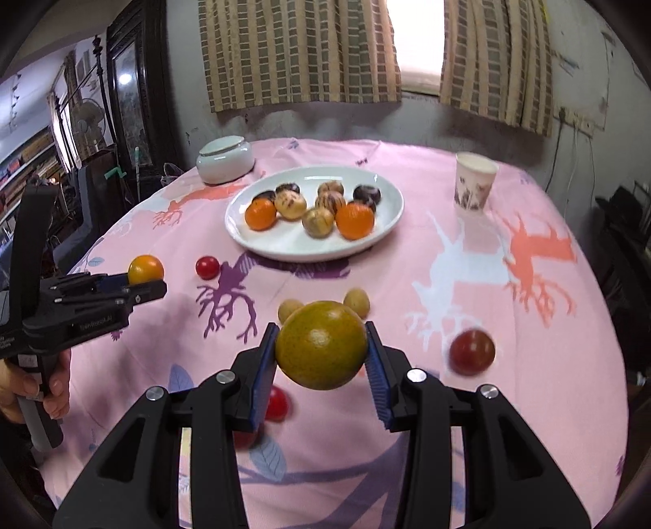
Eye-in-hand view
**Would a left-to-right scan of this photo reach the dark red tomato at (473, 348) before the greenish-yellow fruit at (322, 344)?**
no

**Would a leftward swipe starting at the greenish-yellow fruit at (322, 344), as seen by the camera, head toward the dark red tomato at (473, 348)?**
no

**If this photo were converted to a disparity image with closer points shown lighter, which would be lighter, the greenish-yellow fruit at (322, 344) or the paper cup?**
the greenish-yellow fruit

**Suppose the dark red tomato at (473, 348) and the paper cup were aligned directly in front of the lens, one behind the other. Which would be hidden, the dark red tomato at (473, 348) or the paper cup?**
the paper cup

